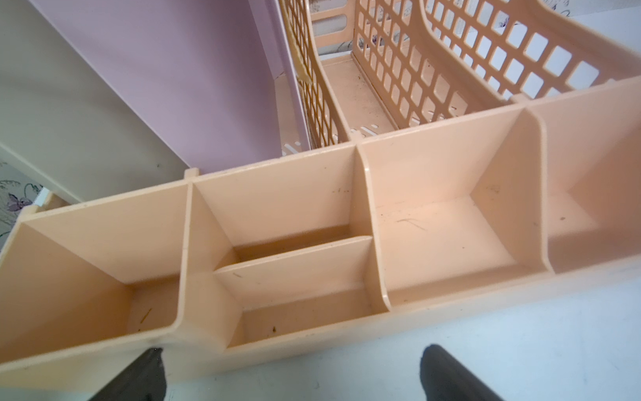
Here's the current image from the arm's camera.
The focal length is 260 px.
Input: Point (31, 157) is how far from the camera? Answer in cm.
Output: 9.3 centimetres
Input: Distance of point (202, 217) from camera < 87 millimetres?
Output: No
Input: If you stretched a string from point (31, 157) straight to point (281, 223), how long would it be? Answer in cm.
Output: 11.0 centimetres
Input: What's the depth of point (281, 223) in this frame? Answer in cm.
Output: 15.0 centimetres
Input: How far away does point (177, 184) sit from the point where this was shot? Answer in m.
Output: 0.112 metres
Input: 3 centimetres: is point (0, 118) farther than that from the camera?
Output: Yes
